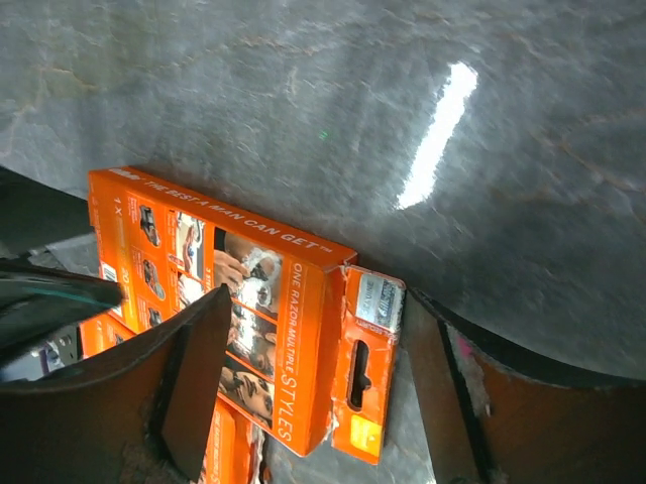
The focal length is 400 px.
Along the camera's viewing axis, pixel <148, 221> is 20.4 cm out.
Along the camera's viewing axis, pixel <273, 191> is 18.0 cm out.
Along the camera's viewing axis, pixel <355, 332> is 15.8 cm out.
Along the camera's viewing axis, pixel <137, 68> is 21.5 cm out.
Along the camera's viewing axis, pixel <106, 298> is 19.8 cm out.
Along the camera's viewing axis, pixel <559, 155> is 11.1 cm out.
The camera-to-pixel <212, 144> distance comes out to 19.5 cm.
